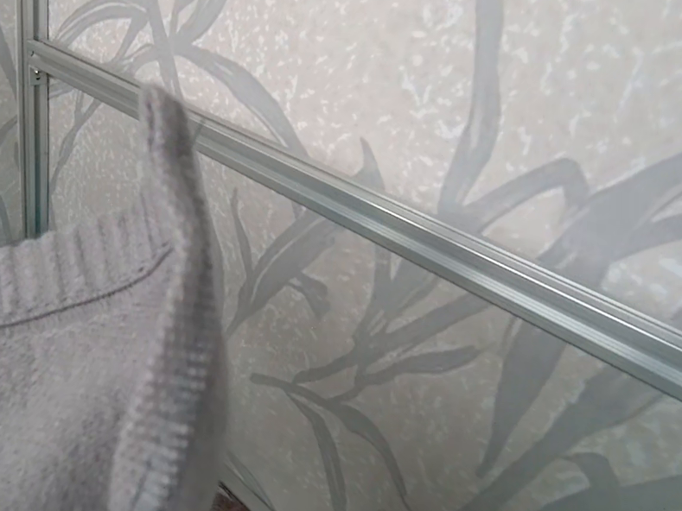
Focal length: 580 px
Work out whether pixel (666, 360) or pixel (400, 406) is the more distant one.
pixel (400, 406)
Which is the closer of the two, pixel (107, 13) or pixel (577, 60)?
pixel (577, 60)
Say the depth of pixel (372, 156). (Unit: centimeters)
54.1 cm
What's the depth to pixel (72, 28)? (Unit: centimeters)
70.7 cm
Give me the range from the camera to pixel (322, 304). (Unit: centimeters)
61.4 cm
